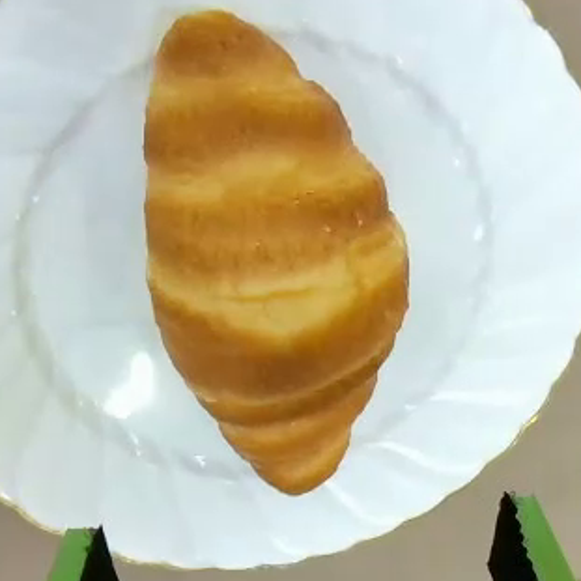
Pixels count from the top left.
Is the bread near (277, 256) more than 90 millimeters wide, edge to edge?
no

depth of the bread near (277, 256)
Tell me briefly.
Along the camera's viewing axis, the bread near (277, 256) is 15.2 centimeters out.

